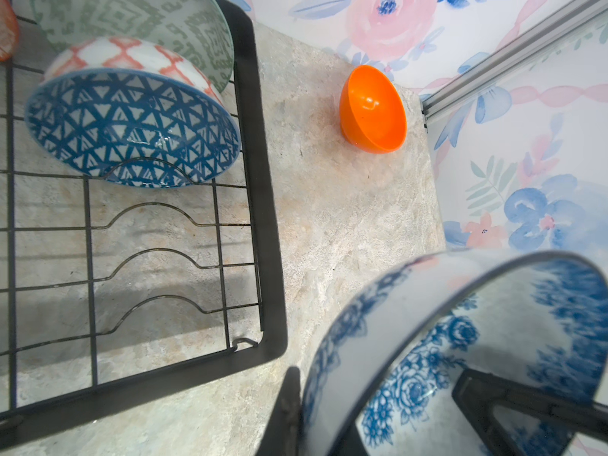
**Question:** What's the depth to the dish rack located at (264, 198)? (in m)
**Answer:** around 0.23 metres

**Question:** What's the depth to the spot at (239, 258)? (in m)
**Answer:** around 0.26 metres

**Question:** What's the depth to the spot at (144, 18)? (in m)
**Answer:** around 0.22 metres

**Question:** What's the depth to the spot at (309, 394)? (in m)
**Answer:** around 0.07 metres

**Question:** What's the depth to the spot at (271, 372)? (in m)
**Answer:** around 0.26 metres

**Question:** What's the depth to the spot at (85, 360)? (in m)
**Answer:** around 0.19 metres

